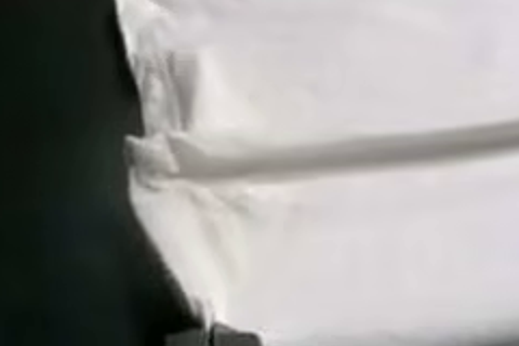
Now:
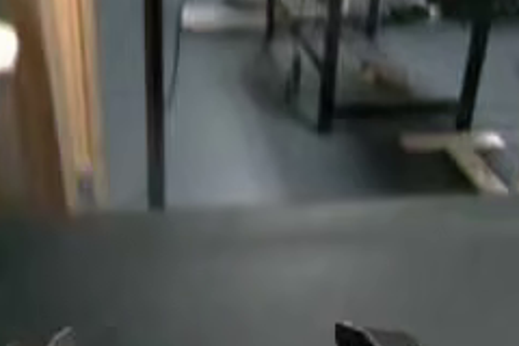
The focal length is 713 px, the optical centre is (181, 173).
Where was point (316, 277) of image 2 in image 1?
out of view
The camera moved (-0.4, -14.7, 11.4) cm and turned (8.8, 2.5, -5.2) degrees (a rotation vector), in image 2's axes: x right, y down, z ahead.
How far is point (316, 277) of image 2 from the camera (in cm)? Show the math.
Same point in image 1: out of view, so can't triangulate
Depth by eye ≈ 43.2 cm
